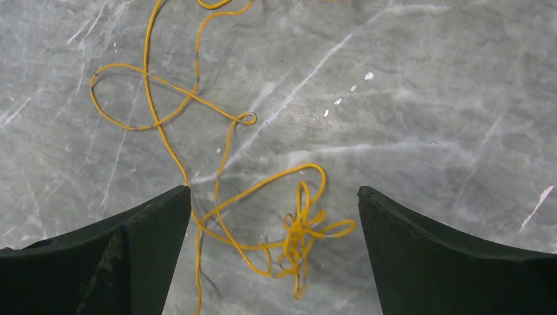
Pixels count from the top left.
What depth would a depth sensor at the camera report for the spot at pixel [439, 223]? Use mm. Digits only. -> 91
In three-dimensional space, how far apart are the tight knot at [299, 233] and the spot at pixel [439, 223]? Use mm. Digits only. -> 85
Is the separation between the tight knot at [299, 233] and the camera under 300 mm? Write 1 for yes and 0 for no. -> 1
